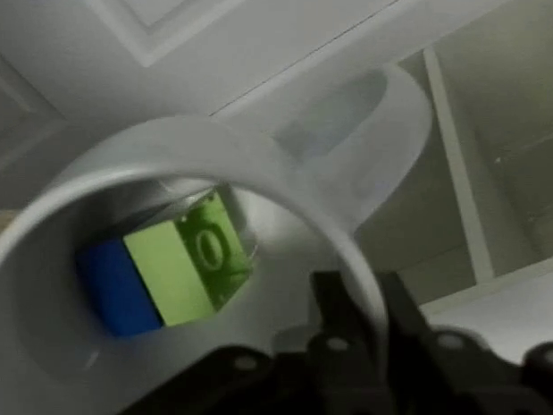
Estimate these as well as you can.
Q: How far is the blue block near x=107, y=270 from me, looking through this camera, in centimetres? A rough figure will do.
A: around 20 cm
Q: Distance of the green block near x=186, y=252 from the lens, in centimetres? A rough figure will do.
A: around 20 cm
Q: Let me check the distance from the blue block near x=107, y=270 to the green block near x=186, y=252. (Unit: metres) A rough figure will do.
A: around 0.03 m
